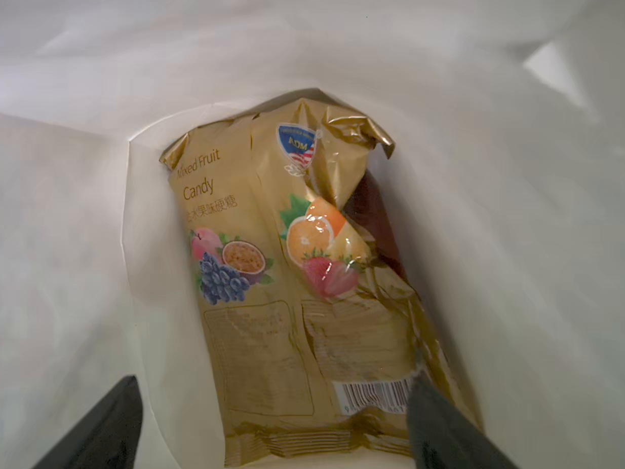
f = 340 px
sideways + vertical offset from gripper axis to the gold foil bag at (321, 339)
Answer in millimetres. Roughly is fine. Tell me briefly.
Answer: Go 35 millimetres right and 96 millimetres down.
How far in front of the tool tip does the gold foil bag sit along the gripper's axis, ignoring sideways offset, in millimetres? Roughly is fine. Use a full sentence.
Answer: The gold foil bag lies ahead of the gripper tips, along the gripper axis, by 104 millimetres.
